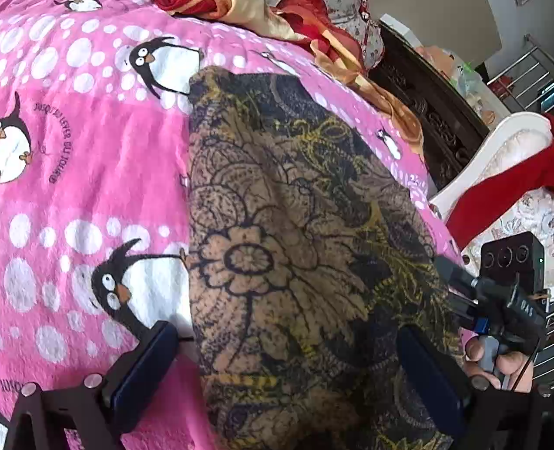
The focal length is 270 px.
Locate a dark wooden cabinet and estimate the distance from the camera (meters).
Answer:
(428, 95), 0.923 meters

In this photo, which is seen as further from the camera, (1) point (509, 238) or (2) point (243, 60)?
(1) point (509, 238)

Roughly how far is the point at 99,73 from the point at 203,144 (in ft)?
0.293

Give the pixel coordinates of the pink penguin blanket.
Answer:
(58,177)

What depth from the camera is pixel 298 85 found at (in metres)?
0.194

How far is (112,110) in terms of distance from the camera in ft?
0.395

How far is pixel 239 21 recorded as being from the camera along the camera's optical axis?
23.5cm

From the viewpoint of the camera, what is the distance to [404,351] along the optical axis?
0.315ft

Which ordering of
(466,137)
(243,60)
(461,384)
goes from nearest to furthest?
(461,384), (243,60), (466,137)

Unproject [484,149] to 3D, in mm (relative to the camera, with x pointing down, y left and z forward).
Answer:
(-198, -496, 484)

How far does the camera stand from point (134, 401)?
63 millimetres

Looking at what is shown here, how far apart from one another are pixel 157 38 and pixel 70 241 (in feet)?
0.461

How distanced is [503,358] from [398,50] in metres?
1.333

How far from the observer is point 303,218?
140 millimetres

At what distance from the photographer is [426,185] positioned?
22.27 inches

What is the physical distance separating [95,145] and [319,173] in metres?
0.134

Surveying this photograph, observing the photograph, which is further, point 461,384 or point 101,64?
point 101,64

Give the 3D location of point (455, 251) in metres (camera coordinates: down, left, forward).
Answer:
(0.040, -0.312, 0.389)

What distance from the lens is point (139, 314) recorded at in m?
0.097
